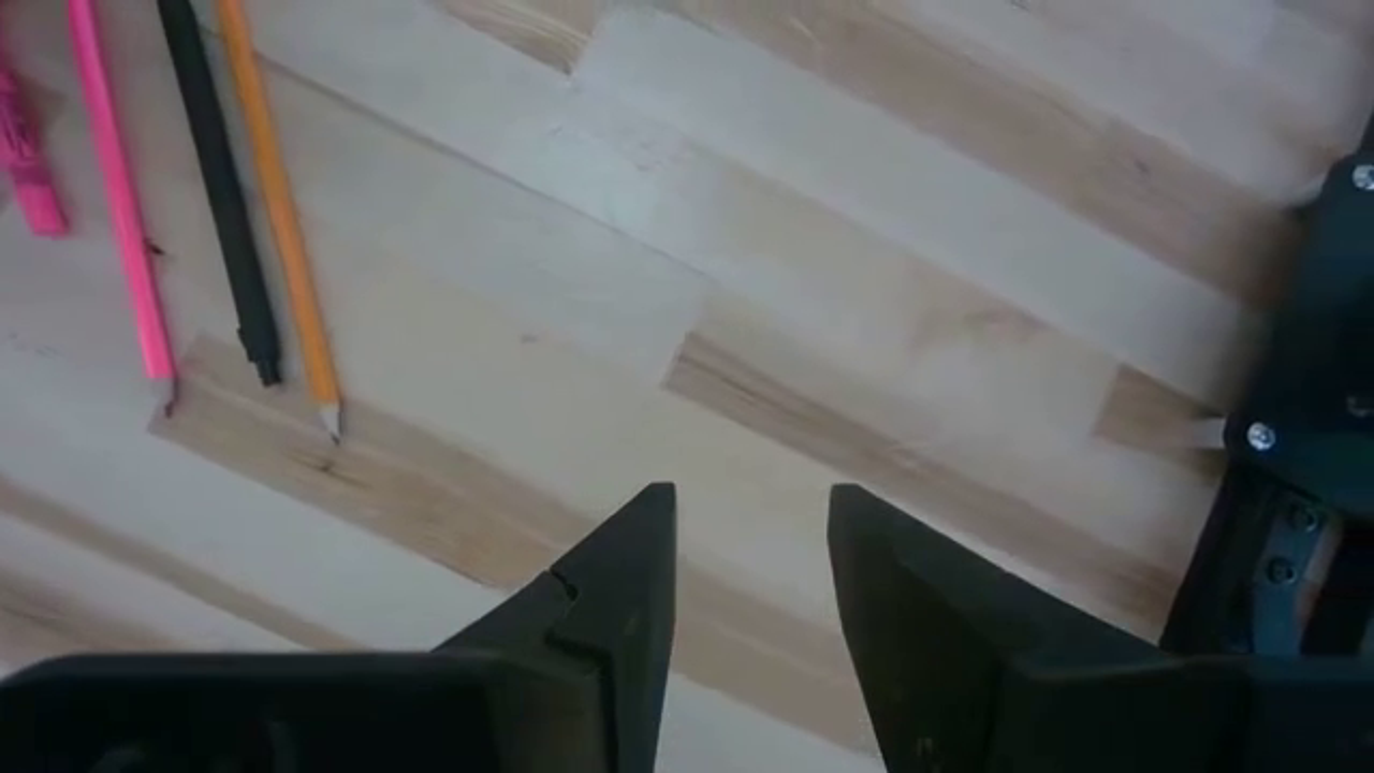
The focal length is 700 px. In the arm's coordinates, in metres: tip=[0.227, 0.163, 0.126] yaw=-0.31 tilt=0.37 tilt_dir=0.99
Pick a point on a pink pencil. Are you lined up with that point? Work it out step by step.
Pink pencil: at (159, 366)
Where the gripper would land: (675, 438)
Error right in the picture: about -0.176 m
Error up in the picture: about 0.025 m
Picture right, in the arm's axes = (cos(yaw), sin(yaw)) = (cos(-0.31), sin(-0.31)) = (0.952, -0.305)
Picture up, in the arm's axes = (-sin(yaw), cos(yaw)) = (0.305, 0.952)
Move = error right * picture right + error up * picture up = -0.176 * (0.952, -0.305) + 0.025 * (0.305, 0.952) = (-0.160, 0.077) m
Target = tip + move = (0.227, 0.163) + (-0.160, 0.077) = (0.067, 0.240) m
Distance to move = sqrt((-0.160)^2 + 0.077^2) = 0.178 m
Lined up (within 0.02 m)? 0.178 >= 0.02, so no
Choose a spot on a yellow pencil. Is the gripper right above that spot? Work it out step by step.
Yellow pencil: at (250, 86)
Where the gripper would land: (675, 438)
Error right in the picture: about -0.150 m
Error up in the picture: about 0.123 m
Picture right, in the arm's axes = (cos(yaw), sin(yaw)) = (cos(-0.31), sin(-0.31)) = (0.952, -0.305)
Picture up, in the arm's axes = (-sin(yaw), cos(yaw)) = (0.305, 0.952)
Move = error right * picture right + error up * picture up = -0.150 * (0.952, -0.305) + 0.123 * (0.305, 0.952) = (-0.105, 0.163) m
Target = tip + move = (0.227, 0.163) + (-0.105, 0.163) = (0.122, 0.326) m
Distance to move = sqrt((-0.105)^2 + 0.163^2) = 0.194 m
Lined up (within 0.02 m)? 0.194 >= 0.02, so no
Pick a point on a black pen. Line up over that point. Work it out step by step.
Black pen: at (260, 336)
Where the gripper would land: (675, 438)
Error right in the picture: about -0.144 m
Error up in the picture: about 0.036 m
Picture right, in the arm's axes = (cos(yaw), sin(yaw)) = (cos(-0.31), sin(-0.31)) = (0.952, -0.305)
Picture up, in the arm's axes = (-sin(yaw), cos(yaw)) = (0.305, 0.952)
Move = error right * picture right + error up * picture up = -0.144 * (0.952, -0.305) + 0.036 * (0.305, 0.952) = (-0.126, 0.078) m
Target = tip + move = (0.227, 0.163) + (-0.126, 0.078) = (0.101, 0.241) m
Distance to move = sqrt((-0.126)^2 + 0.078^2) = 0.148 m
Lined up to begin with (within 0.02 m)? 0.148 >= 0.02, so no
